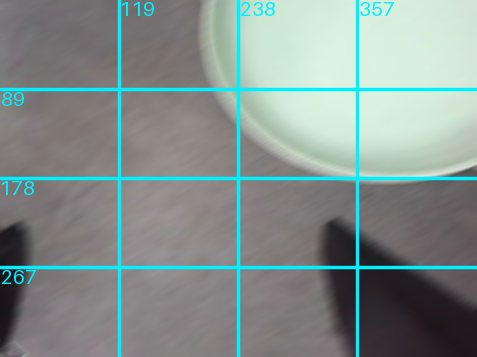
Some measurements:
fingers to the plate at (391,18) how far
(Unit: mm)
The gap is 262 millimeters.
